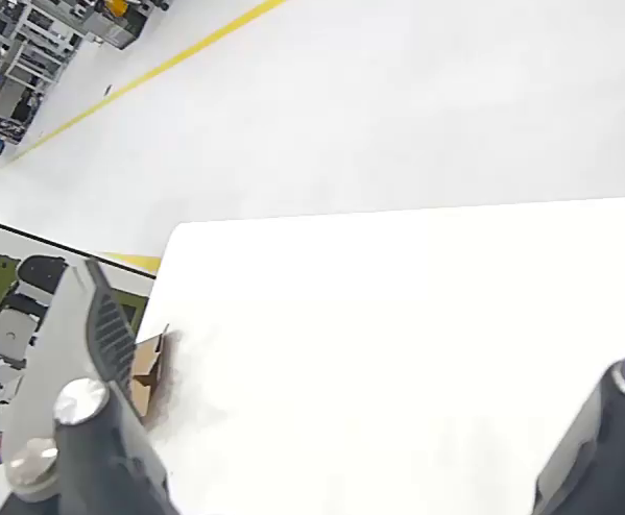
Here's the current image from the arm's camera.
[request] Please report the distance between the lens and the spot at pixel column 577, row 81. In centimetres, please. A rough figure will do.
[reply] about 106 centimetres
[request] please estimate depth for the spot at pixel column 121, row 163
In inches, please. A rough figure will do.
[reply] about 126 inches
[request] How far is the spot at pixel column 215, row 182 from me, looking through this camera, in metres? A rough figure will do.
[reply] about 2.23 metres
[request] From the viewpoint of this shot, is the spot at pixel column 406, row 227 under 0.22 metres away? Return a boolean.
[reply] false
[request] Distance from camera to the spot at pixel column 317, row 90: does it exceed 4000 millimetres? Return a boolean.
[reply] false
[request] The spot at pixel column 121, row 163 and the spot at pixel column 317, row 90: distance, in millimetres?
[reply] about 1764 millimetres
